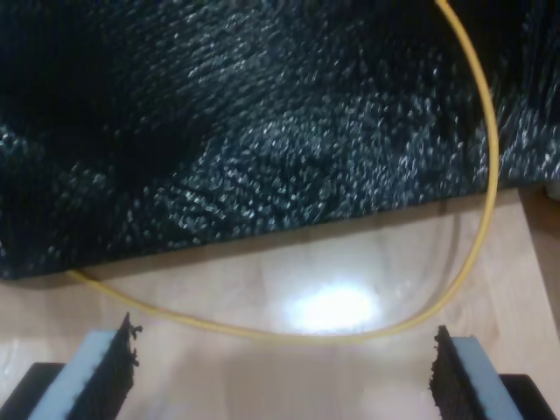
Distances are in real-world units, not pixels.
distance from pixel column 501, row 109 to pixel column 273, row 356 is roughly 0.235 metres
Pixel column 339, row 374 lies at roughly 0.357 metres from the camera.
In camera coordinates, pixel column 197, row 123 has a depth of 0.378 metres.
